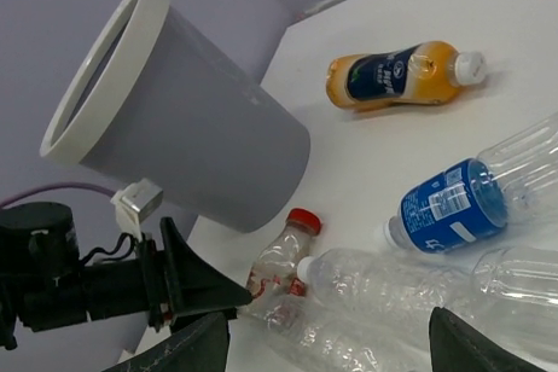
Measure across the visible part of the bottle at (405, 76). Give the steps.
Physical size ≈ 5.5 cm
Endpoints: (403, 50), (407, 103)
Size in pixels = √((407 − 403)² + (103 − 50)²) = 53 px
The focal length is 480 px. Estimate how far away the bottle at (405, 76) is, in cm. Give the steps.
Depth = focal length × physical size / size in pixels = 480 × 5.5 / 53 = 49.8 cm
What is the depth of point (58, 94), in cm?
73.6
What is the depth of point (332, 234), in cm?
56.5
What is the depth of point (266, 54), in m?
0.947
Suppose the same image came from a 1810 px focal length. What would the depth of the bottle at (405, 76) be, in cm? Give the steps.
Depth = focal length × physical size / size in pixels = 1810 × 5.5 / 53 = 187.8 cm
